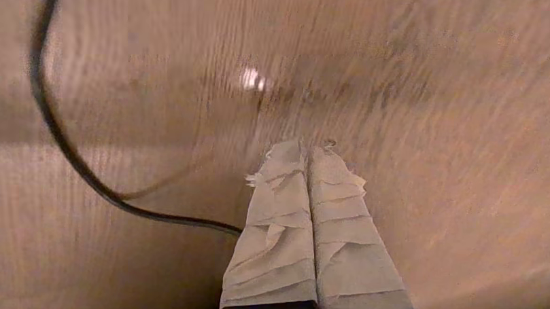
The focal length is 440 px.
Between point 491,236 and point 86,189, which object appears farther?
point 491,236

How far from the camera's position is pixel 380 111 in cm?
57.0

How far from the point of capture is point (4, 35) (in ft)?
1.077

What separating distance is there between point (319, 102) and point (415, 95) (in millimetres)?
146

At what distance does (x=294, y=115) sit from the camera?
1.666 ft

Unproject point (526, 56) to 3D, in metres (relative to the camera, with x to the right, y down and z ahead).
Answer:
(0.349, -0.136, 0.634)

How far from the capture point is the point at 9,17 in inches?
12.70

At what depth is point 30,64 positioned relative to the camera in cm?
34.8

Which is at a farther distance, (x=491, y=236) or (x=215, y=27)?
(x=491, y=236)

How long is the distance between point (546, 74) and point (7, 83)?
2.325 feet

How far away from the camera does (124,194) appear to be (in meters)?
0.468

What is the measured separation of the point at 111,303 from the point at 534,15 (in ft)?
2.181

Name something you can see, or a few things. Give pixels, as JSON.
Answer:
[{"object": "black cable", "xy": [43, 102]}]

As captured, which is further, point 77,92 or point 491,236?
point 491,236

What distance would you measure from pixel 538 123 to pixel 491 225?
26.5 cm

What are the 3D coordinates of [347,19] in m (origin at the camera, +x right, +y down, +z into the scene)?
(0.073, -0.138, 0.461)

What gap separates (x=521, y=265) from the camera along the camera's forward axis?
3.848 ft

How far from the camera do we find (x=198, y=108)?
1.462 ft
